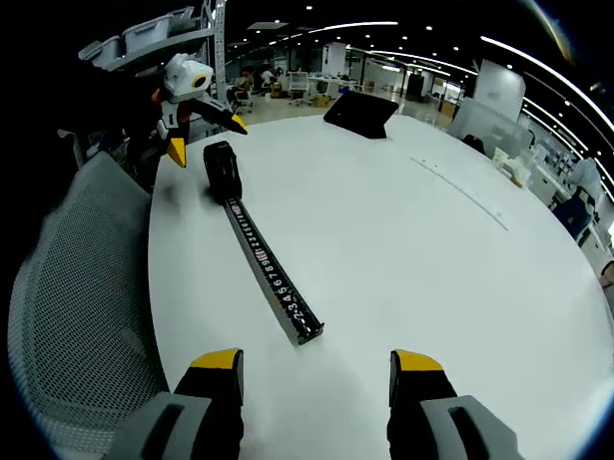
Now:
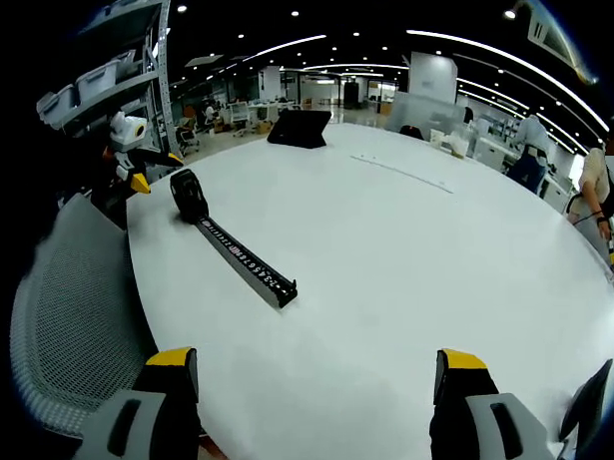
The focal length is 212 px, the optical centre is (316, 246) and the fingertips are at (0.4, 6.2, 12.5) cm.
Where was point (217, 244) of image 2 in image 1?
[243, 240]
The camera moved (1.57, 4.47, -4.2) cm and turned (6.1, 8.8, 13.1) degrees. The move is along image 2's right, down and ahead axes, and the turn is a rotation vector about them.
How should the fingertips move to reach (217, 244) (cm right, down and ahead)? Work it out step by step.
Same point in image 1: (243, 240)
Lens distortion: small
With the camera's turn undone = (243, 240) rotated by (-6.1, -8.8, -13.1) degrees = (207, 285)
Shift in y = 285 - 244 = 41 px
Pixels from centre = 285 - 246 = 39 px
Depth = (focal length × move down - pixels from centre × move ahead) / shift = (212 × 4.47 - 39 × (-4.2)) / 41 = (947.64 - (-163.8)) / 41 = 1111.44 / 41 = 27.1 cm
Right of the camera ≈ -13.7 cm
Down from the camera ≈ -0.2 cm
Offset = (right, down, depth) - fingertips = (-13.7, -0.2, 27.1) - (0.4, 6.2, 12.5) = (-14.1, -6.4, 14.6) cm
Is that point where the fingertips would close? no
